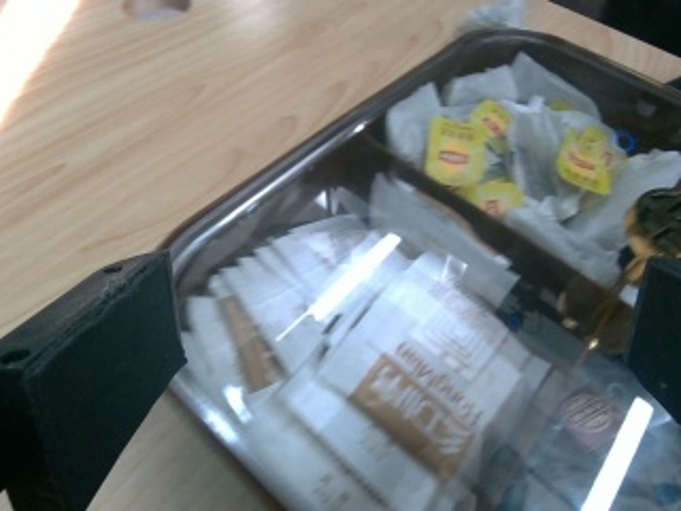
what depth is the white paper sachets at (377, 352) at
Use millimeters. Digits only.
160

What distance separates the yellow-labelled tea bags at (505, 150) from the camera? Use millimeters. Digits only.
219

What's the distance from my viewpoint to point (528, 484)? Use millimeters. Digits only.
134

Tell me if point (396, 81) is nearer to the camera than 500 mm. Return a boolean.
true

